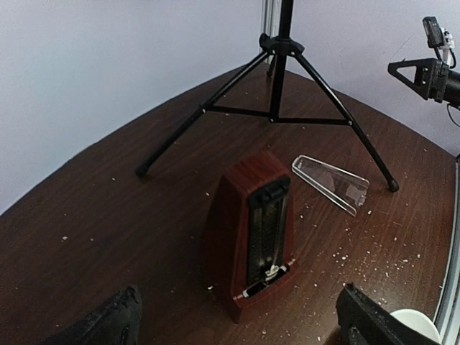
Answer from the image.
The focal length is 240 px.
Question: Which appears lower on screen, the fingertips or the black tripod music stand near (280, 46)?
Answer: In the photo, the fingertips appear lower than the black tripod music stand near (280, 46).

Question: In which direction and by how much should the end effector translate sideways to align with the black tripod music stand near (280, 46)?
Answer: 63 millimetres right, approximately.

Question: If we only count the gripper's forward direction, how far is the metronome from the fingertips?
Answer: It's 80 millimetres.

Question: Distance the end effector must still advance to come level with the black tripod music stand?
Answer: 335 millimetres or so.

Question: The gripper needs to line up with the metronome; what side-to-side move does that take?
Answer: Close to 8 millimetres right.

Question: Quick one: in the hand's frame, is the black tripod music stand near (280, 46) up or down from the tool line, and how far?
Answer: Go 135 millimetres up.

